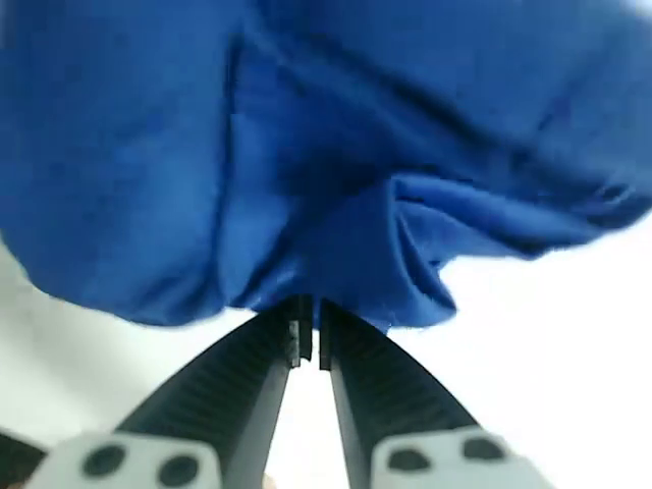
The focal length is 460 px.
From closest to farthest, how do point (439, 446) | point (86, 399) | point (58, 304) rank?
1. point (439, 446)
2. point (58, 304)
3. point (86, 399)

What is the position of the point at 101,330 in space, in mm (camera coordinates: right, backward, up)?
(-109, -214, -40)

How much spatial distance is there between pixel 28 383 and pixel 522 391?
0.248 metres

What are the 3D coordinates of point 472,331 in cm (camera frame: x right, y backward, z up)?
(5.6, -19.1, -3.6)

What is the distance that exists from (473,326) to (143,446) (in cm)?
14.4

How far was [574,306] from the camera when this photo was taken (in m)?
0.178

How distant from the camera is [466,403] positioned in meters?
0.213

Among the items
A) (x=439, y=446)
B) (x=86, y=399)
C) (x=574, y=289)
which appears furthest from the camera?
(x=86, y=399)

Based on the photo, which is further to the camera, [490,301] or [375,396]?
[490,301]

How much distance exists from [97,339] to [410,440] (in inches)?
7.40

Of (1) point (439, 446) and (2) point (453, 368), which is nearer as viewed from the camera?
(1) point (439, 446)

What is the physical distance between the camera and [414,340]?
197mm

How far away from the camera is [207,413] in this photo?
0.285 feet

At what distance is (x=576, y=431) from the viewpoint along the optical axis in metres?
0.215

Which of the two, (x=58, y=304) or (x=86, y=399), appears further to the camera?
(x=86, y=399)

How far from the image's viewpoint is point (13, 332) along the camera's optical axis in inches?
8.72

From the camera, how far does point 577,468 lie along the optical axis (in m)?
0.229

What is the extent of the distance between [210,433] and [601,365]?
0.174 meters

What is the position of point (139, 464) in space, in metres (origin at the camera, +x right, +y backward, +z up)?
(-0.030, -0.071, -0.034)

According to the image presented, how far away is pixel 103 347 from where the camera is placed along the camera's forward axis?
8.68 inches

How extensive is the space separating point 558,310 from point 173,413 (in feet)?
0.492

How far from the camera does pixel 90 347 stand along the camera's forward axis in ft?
0.727

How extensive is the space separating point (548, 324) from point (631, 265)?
0.121 feet
